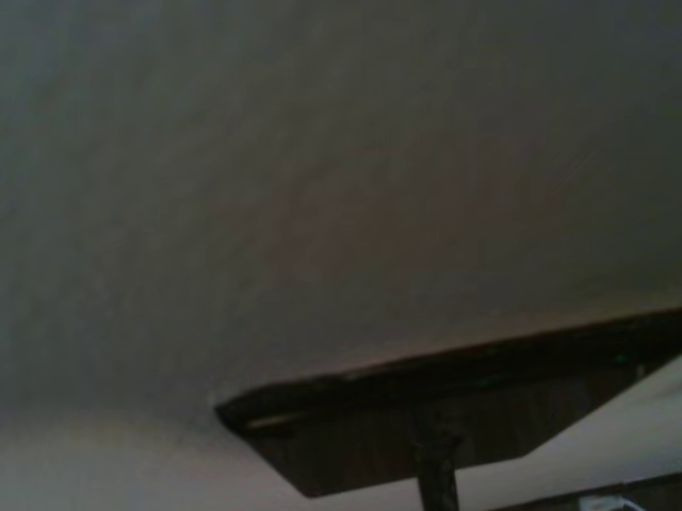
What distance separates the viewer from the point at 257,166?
45 mm

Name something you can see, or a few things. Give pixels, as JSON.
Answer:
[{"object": "plate", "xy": [448, 415]}]
